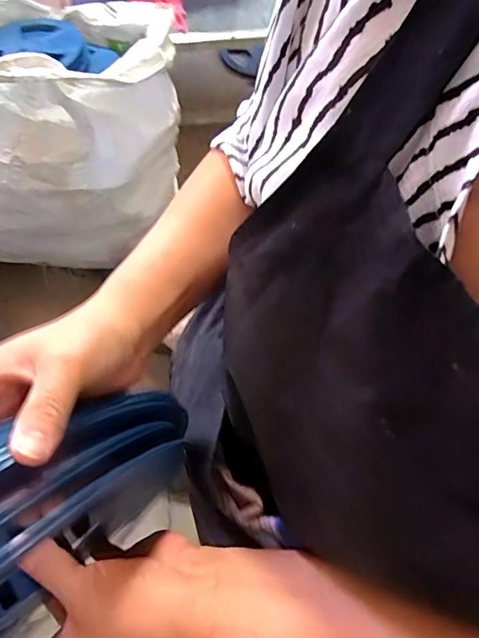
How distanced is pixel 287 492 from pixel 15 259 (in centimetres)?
122.4

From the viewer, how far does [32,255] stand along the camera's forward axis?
1228mm

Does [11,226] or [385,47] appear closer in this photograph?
[385,47]

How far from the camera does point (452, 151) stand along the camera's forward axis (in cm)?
19.4

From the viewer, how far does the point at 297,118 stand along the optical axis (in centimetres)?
23.4

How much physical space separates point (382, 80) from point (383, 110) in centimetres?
1.2

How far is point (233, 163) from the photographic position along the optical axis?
0.343 m

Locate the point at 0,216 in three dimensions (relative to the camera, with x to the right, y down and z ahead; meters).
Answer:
(-0.581, -0.253, 1.075)

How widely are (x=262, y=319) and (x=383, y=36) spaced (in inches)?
5.63

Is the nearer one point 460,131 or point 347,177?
point 460,131

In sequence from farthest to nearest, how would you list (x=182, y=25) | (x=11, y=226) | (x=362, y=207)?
(x=182, y=25)
(x=11, y=226)
(x=362, y=207)

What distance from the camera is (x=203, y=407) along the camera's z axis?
43.2 cm

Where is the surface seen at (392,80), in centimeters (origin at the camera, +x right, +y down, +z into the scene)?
(6.0, -9.7, 19.5)

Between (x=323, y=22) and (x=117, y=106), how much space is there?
89.7cm

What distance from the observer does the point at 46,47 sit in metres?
1.084

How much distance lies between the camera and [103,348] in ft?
0.840

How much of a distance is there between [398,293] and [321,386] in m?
0.078

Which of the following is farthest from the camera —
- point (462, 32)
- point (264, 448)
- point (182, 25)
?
point (182, 25)

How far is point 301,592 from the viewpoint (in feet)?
0.952

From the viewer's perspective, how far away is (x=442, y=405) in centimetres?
20.3

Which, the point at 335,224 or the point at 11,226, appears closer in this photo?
the point at 335,224

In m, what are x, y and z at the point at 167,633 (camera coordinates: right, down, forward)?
(-0.041, 0.163, 0.269)

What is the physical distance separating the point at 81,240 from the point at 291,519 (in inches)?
41.84
